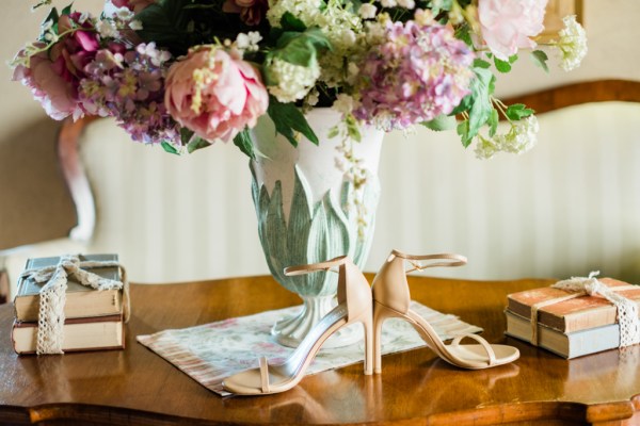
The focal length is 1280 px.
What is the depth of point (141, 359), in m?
1.809
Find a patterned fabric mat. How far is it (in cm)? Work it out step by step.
Pixel: (255, 343)
Edges: (146, 346), (479, 327)
Span in the image = √((479 − 146)² + (346 − 327)²) = 334 px
True span ≈ 48.3 cm
Depth = focal length × true span ÷ span in the image = 1280 × 48.3 ÷ 334 = 185.1 cm
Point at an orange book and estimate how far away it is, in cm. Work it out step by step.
Pixel: (571, 308)
Edges: (508, 308), (639, 304)
Span in the image = √((639 − 508)² + (308 − 304)²) = 131 px
True span ≈ 18.3 cm
Depth = focal length × true span ÷ span in the image = 1280 × 18.3 ÷ 131 = 178.8 cm
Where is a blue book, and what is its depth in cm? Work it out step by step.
Pixel: (564, 340)
Edges: (507, 329), (619, 344)
Span in the image = √((619 − 507)² + (344 − 329)²) = 113 px
True span ≈ 15.7 cm
Depth = focal length × true span ÷ span in the image = 1280 × 15.7 ÷ 113 = 177.8 cm
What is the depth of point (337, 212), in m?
1.754
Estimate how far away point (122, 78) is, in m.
1.590
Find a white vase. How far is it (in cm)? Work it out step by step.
Pixel: (313, 215)
Edges: (315, 109), (325, 345)
Span in the image = √((325 − 315)² + (345 − 109)²) = 236 px
True span ≈ 32.7 cm
Depth = focal length × true span ÷ span in the image = 1280 × 32.7 ÷ 236 = 177.4 cm
